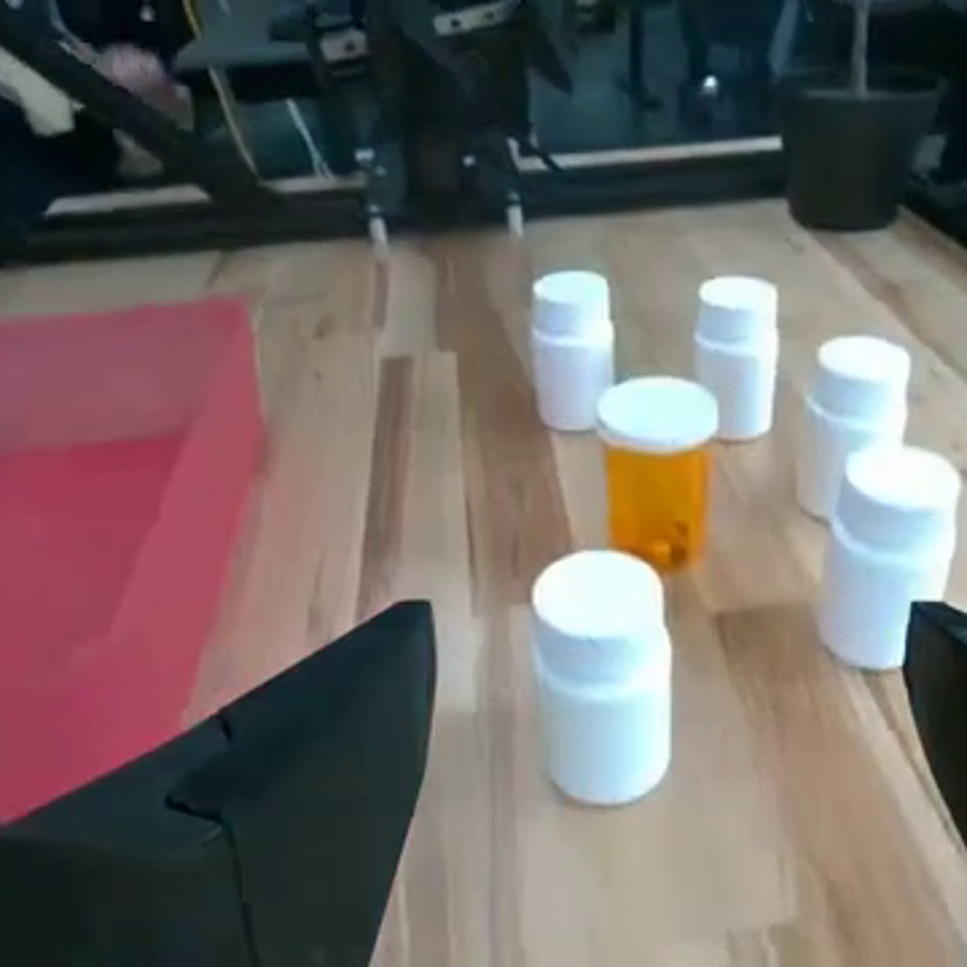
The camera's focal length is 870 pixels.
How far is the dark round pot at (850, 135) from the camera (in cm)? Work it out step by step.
Actual span ~ 9.2 cm
Edge pixels: (860, 98), (860, 229)
Span in pixels = 229 - 98 = 131 px
Distance = focal length * actual span / span in pixels = 870 * 9.2 / 131 = 61.1 cm
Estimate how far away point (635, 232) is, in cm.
67.6
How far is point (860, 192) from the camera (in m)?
0.640
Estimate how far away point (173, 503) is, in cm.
29.1
